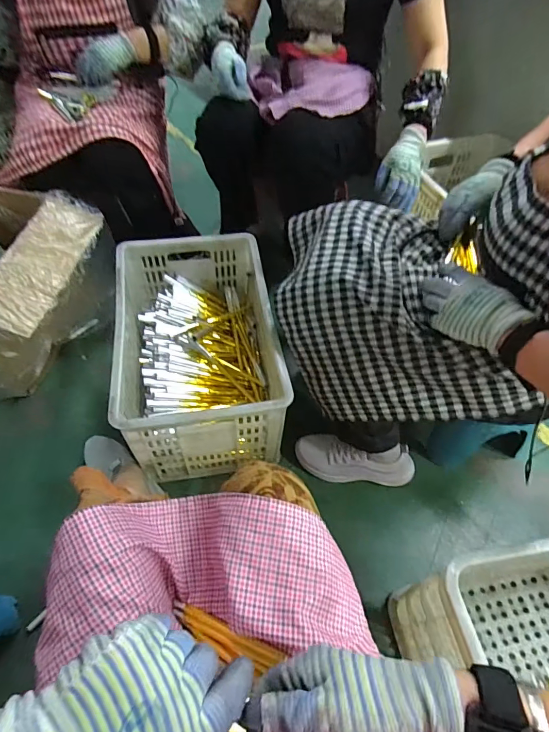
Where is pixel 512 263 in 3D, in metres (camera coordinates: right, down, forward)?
(0.321, -0.137, 0.565)

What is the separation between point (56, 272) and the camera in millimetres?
840

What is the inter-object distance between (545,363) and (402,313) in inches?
7.93

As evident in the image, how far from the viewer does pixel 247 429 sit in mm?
745

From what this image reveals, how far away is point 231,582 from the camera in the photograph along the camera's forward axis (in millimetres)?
397

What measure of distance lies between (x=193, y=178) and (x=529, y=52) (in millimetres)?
1032

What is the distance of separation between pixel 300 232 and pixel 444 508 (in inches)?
24.71

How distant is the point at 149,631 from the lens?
0.251 m

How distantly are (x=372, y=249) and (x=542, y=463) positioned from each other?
64.0 cm

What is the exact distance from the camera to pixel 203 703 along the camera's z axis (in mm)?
234

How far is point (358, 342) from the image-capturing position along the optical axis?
27.09 inches

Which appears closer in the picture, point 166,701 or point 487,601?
point 166,701

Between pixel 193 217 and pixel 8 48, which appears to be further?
pixel 193 217

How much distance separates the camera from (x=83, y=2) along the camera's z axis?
92.9 cm

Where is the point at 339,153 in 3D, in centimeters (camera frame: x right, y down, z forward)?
(14.9, -48.7, 96.9)

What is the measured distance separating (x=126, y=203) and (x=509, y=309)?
94.1cm

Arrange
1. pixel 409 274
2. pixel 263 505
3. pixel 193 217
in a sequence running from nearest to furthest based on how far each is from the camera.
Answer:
pixel 263 505
pixel 409 274
pixel 193 217

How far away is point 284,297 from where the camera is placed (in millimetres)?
724

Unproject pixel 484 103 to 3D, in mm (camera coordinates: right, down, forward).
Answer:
(560, -699, 1138)

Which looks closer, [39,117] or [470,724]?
[470,724]

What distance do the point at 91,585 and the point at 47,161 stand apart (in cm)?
91.9

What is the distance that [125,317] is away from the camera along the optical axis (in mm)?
780

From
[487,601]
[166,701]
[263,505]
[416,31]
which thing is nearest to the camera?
[166,701]
